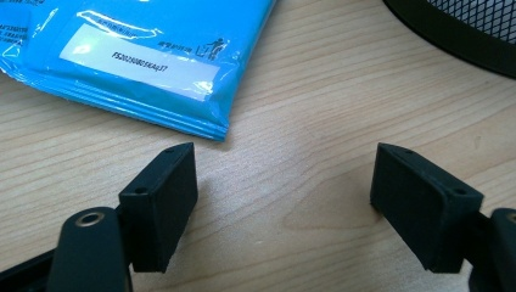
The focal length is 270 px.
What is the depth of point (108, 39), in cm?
11.9
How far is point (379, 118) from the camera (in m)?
0.13
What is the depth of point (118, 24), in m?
0.12
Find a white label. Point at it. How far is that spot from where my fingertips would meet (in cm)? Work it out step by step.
Where the fingertips would meet: at (280, 163), depth ≈ 11.4 cm
White label: at (95, 50), depth ≈ 11.7 cm
Forward = object depth − fingertip depth = 11.7 − 11.4 = 0.3 cm
Right of the fingertips ≈ -8.2 cm
Down from the fingertips ≈ -5.0 cm
Total distance = √(forward² + right² + down²) = √(0.3² + (-8.2)² + (-5.0)²) = 9.6 cm
